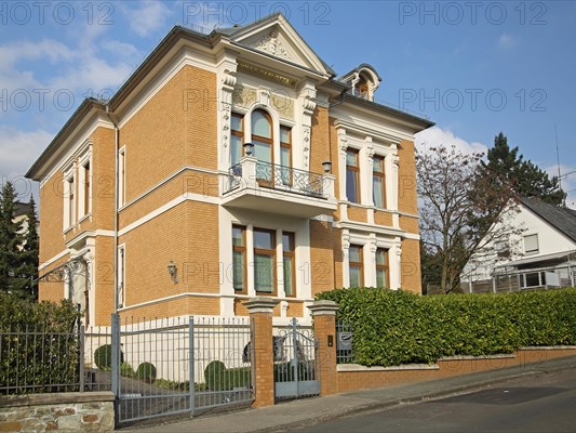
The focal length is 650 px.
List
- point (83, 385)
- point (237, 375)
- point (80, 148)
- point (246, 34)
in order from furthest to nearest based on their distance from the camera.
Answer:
point (80, 148), point (246, 34), point (237, 375), point (83, 385)

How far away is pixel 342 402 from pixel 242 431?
3.24m

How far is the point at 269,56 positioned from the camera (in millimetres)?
19485

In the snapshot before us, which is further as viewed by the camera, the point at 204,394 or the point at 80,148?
the point at 80,148

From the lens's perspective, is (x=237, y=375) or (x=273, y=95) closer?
(x=237, y=375)

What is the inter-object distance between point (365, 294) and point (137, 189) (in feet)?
28.2

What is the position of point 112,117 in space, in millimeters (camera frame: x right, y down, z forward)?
(-6129, -3462, 22817)

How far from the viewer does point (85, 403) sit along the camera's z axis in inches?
442

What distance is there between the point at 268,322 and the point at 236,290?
4405 millimetres

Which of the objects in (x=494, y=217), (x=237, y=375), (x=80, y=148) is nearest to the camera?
(x=237, y=375)

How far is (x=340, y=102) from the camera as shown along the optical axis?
903 inches

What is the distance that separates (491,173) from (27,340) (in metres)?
26.0

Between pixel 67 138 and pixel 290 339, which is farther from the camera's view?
pixel 67 138

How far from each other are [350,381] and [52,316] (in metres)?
7.30

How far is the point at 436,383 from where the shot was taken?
1612cm

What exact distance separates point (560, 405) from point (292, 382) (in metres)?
5.58

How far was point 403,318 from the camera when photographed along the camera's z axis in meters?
17.0

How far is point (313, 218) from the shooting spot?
21.1 m

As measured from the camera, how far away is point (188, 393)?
12.9 meters

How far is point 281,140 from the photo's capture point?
68.3ft

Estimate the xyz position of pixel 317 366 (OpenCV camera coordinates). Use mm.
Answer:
(681, 3492, 15203)

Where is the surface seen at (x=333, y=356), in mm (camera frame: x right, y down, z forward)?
(1075, 3315, 15437)

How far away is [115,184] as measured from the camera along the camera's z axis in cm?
2269
